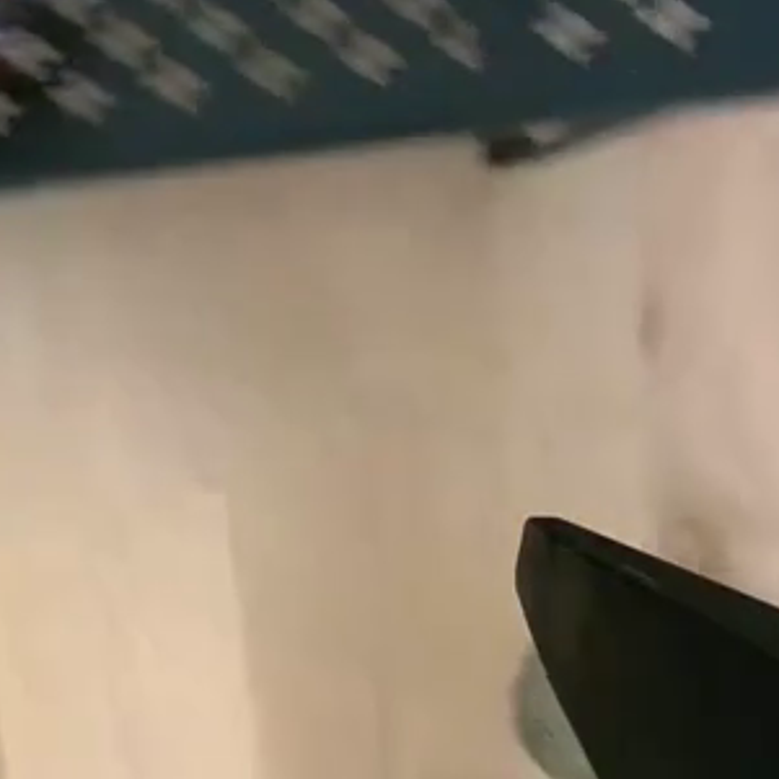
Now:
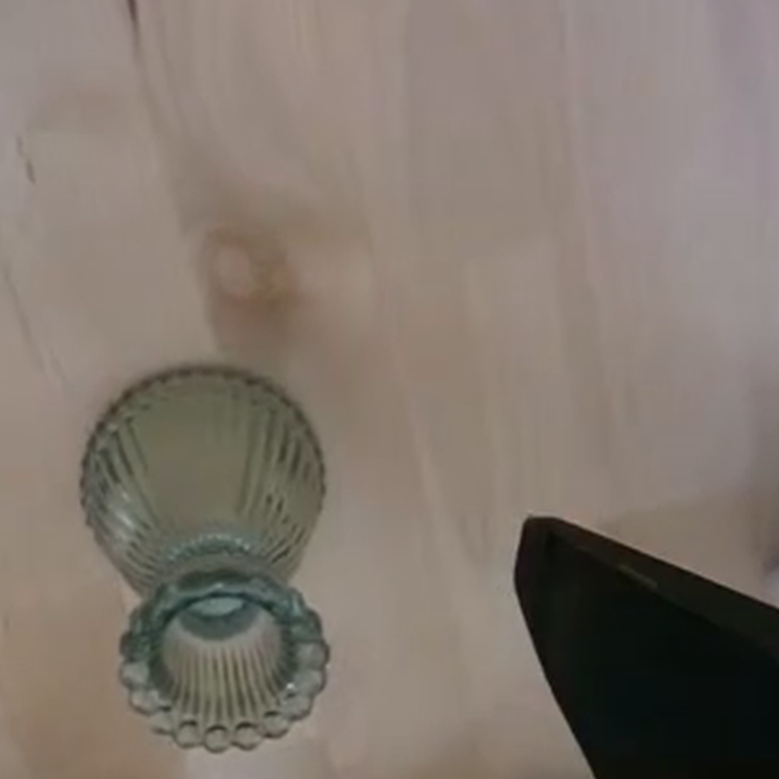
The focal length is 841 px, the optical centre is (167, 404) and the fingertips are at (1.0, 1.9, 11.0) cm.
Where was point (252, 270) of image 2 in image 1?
[696, 545]
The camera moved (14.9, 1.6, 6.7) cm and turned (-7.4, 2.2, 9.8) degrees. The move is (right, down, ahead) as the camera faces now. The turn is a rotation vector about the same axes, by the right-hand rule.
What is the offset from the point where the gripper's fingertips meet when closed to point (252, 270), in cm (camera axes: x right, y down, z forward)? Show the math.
Same point in image 1: (696, 545)
Lens distortion: small
With the camera's turn undone = (696, 545) rotated by (7.4, -2.2, -9.8) degrees = (656, 347)
Shift in x = 656 − 252 = 404 px
Pixels from centre = 656 − 167 = 489 px
Depth = (focal length × move right − pixels from centre × move ahead) / shift = (841 × 14.9 − 489 × 6.7) / 404 = (12530.9 − 3276.3) / 404 = 9254.6 / 404 = 22.9 cm
Right of the camera = (x − centre x) × depth / focal length = (252 − 167) × 22.9 / 841 = 2.3 cm
Down from the camera = (y − centre y) × depth / focal length = (270 − 404) × 22.9 / 841 = -3.6 cm
Offset = (right, down, depth) − fingertips = (2.3, -3.6, 22.9) − (1.0, 1.9, 11.0) = (1.3, -5.5, 11.9) cm
If I closed now, would that point be between the fingertips? no
